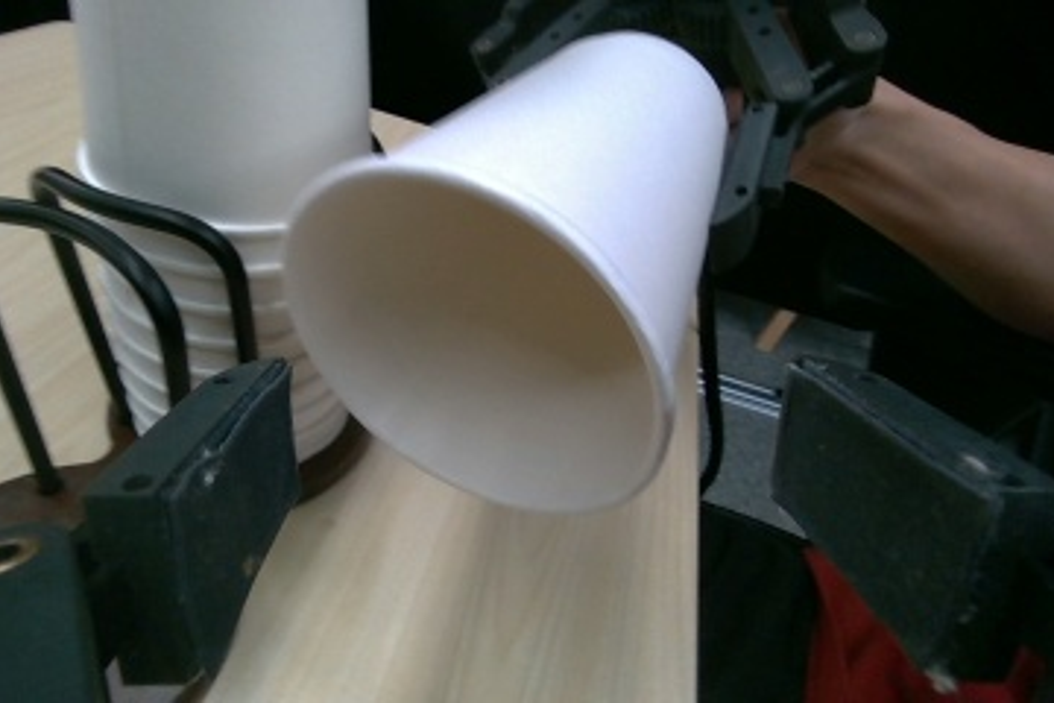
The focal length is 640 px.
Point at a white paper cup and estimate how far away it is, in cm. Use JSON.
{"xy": [546, 209], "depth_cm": 9.4}
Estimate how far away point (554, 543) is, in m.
0.27
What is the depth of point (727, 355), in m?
1.55
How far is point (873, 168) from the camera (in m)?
0.28
